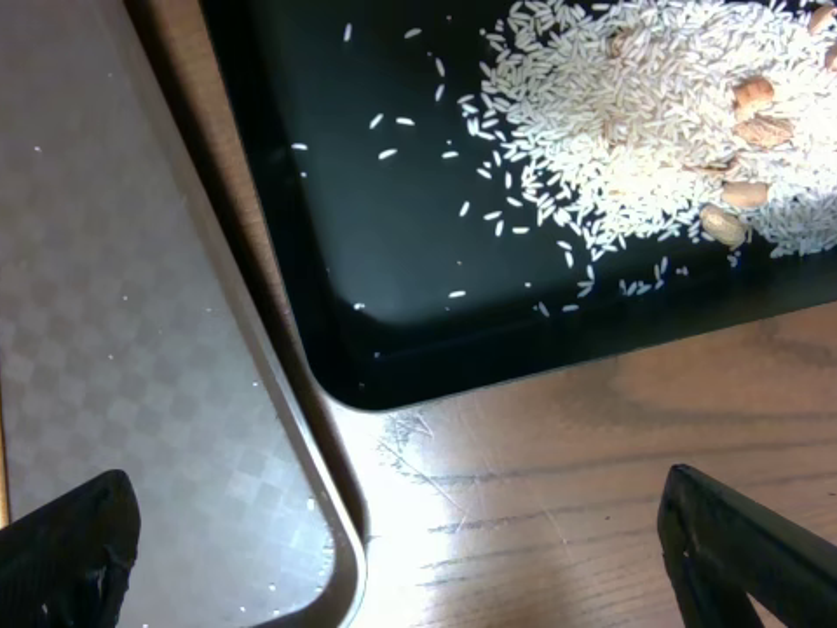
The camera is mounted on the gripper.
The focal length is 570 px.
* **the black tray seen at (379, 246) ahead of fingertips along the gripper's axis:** 0.153 meters.
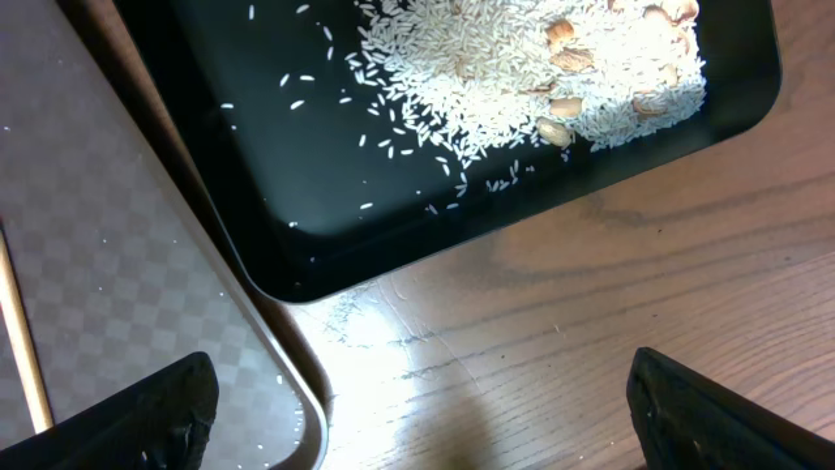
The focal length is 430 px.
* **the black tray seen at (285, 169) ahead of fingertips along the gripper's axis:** 0.148 meters.
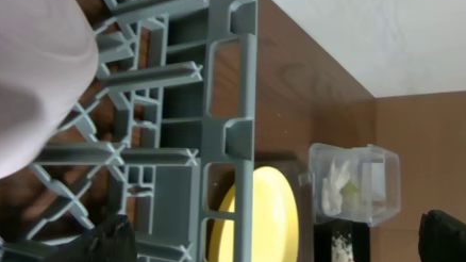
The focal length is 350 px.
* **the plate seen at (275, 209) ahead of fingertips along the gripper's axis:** 0.293 meters.
